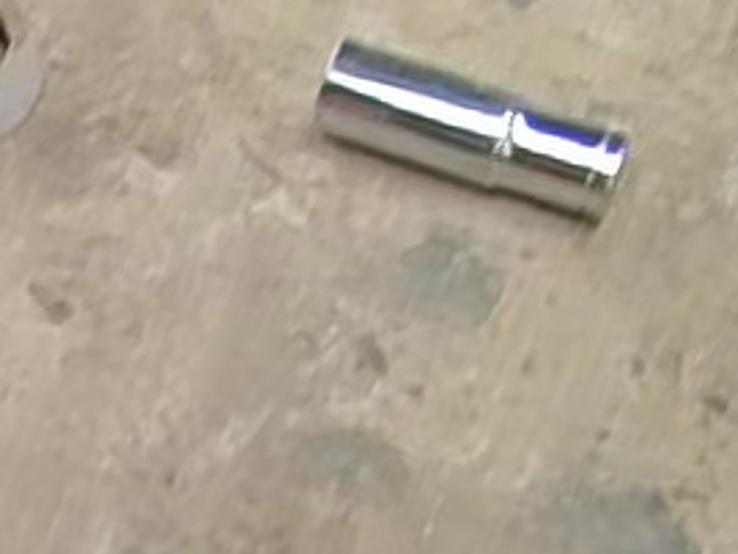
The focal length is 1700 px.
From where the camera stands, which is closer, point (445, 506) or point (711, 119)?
point (445, 506)

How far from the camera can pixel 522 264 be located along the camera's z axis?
1.404ft

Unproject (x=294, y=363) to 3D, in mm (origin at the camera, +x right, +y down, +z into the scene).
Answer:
(-18, 21, 408)

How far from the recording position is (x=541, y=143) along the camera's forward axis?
0.428 m

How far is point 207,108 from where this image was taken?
17.77 inches

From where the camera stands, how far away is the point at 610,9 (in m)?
0.479

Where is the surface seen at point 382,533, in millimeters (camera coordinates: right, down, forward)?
(3, 58, 384)

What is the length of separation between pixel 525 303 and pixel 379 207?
0.150 feet

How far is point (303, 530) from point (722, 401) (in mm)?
106

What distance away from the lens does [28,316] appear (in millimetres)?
413

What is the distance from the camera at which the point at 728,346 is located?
0.416 metres

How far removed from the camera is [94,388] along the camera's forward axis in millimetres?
402

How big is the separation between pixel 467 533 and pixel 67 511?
0.090m

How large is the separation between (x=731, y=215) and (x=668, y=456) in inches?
3.01

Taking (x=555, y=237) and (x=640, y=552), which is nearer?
(x=640, y=552)

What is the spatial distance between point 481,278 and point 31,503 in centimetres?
12.3

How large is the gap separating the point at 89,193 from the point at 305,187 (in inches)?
2.19

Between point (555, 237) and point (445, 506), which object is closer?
point (445, 506)

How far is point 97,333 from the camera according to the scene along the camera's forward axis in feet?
1.349

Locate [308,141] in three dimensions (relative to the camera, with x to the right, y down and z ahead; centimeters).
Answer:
(-1.6, -3.6, 44.3)

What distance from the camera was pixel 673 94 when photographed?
463 mm
